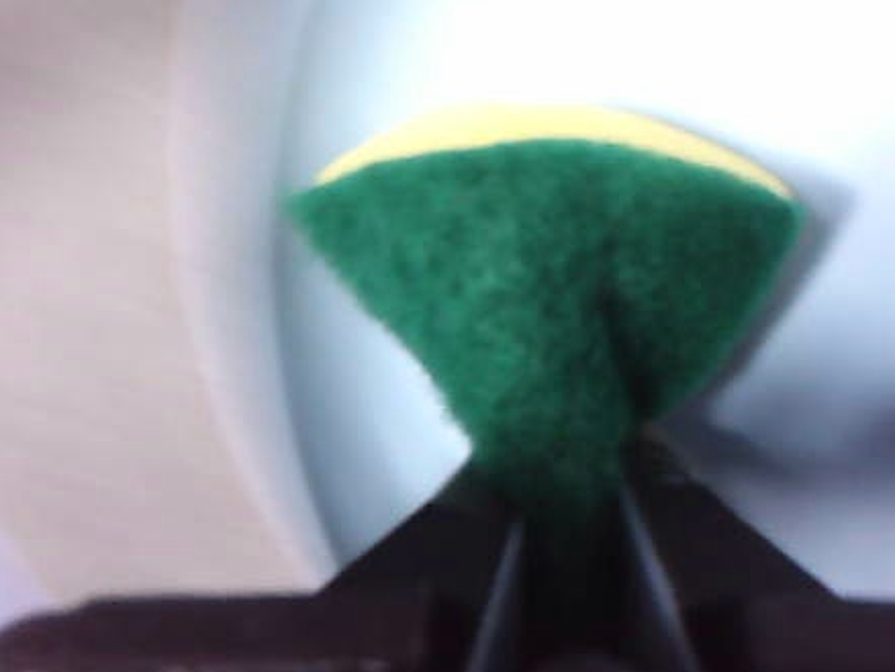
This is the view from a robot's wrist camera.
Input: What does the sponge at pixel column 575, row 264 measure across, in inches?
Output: 2.0in
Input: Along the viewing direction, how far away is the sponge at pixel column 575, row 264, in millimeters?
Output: 105mm
